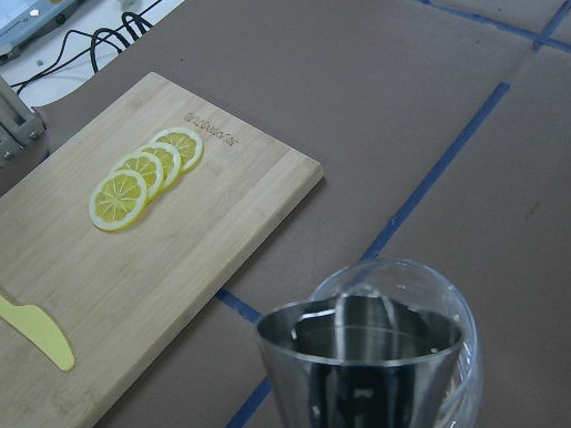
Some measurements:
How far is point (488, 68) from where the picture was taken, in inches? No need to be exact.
Approximately 20 inches
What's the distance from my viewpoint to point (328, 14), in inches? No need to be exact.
Approximately 23 inches
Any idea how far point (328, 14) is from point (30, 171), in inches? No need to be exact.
Approximately 14 inches
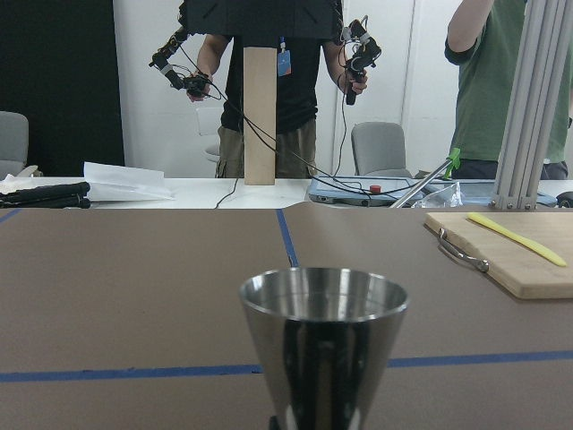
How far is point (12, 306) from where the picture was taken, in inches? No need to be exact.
Approximately 15 inches
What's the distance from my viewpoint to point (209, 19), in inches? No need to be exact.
Approximately 44 inches
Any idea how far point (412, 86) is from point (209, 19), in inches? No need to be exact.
Approximately 63 inches
